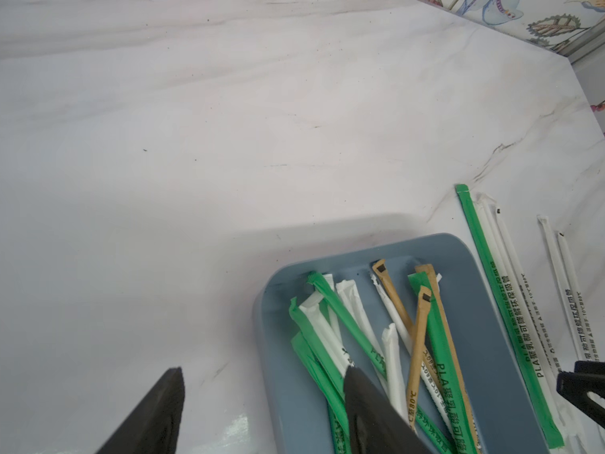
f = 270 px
What's the horizontal offset of the green straw at (557, 444) from the tool tip in this view (m)? Leave out the unit. Use signs: + is right. +0.260
What's the horizontal offset of the white printed straw at (429, 382) from the tool tip in this view (m)? Leave out the unit. Use signs: + is right. +0.122
Distance from the jaw tips to the white printed straw at (429, 382) along the approach axis (m)? Leave out the unit. 0.069
Find the distance between the green straw at (557, 444) and the camera. Answer in m. Leave out the unit. 0.238
